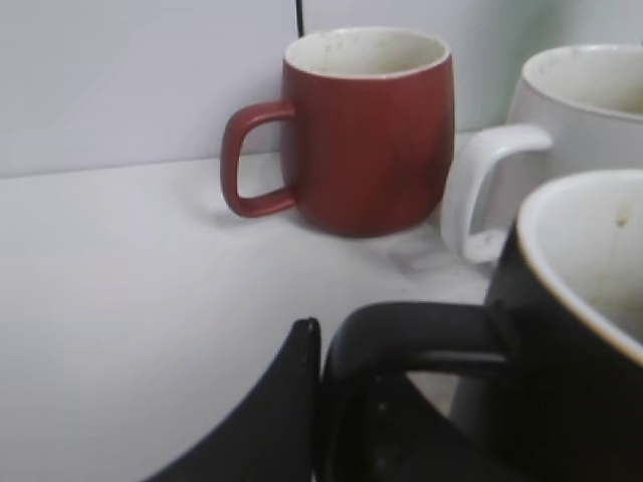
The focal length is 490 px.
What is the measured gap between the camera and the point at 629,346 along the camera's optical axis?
0.06m

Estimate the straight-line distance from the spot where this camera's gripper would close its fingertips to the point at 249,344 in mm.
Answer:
81

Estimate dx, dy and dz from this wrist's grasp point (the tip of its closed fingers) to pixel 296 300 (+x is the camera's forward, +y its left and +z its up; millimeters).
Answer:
(93, 13, -1)

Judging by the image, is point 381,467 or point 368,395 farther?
point 368,395

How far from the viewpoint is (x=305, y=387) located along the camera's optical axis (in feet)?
0.28

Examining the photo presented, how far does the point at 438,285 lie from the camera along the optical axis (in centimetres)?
21.8

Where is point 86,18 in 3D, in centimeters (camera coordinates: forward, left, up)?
(27.4, 12.9, 11.3)

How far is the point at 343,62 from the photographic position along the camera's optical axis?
10.41 inches

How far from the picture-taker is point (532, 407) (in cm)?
7.6

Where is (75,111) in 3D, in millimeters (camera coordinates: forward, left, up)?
(301, 148, 68)

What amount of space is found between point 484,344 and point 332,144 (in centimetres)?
15.1

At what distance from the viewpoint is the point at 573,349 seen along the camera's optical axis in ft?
0.23

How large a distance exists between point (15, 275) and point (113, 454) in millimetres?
119

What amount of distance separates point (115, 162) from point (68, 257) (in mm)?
98

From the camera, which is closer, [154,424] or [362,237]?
[154,424]

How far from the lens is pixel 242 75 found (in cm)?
30.3

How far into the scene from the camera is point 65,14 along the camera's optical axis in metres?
0.27

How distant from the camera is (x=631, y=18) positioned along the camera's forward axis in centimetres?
32.0

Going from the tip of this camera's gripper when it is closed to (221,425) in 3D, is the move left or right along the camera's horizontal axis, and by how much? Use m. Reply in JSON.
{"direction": "left", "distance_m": 0.017}

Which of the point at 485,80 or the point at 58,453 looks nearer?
the point at 58,453

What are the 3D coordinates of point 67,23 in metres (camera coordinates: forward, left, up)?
(0.274, 0.139, 0.110)

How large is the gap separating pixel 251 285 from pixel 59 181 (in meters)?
0.17

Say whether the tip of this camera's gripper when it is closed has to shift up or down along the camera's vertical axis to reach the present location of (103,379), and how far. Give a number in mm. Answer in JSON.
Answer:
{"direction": "down", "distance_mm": 26}

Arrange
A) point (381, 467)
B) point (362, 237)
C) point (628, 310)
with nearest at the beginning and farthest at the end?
point (381, 467) → point (628, 310) → point (362, 237)

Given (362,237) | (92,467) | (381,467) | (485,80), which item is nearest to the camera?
(381,467)

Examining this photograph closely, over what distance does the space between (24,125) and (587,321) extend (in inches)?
12.82

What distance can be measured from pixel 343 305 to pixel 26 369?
0.12 meters
